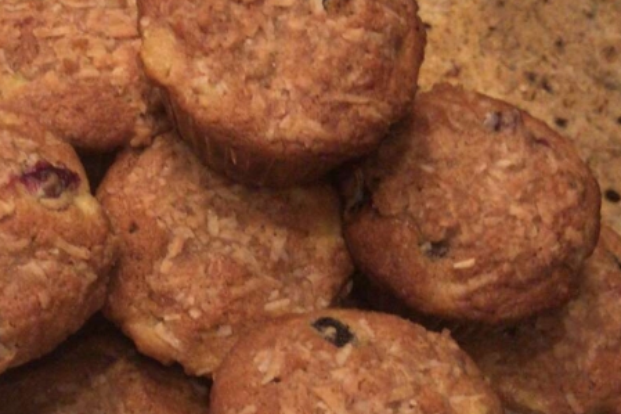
the blueberry at pixel <49, 180> major axis length	0.016 m
